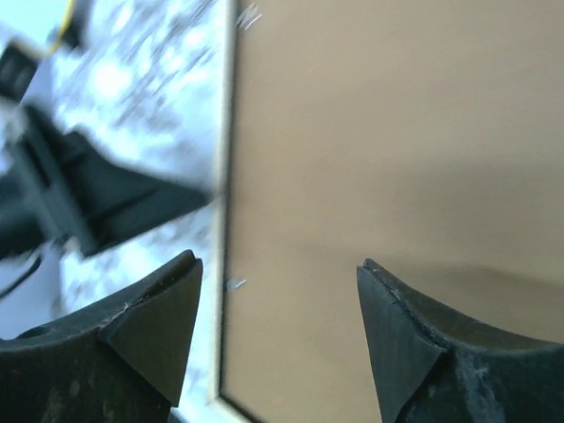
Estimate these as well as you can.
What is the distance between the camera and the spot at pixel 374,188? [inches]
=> ~8.1 in
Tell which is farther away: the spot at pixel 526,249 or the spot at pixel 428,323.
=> The spot at pixel 526,249
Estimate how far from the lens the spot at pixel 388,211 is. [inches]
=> ~7.9 in
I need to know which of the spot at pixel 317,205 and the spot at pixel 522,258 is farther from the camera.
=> The spot at pixel 317,205
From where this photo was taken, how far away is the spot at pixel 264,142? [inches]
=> ~10.1 in
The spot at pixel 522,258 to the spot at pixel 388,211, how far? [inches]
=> ~2.7 in
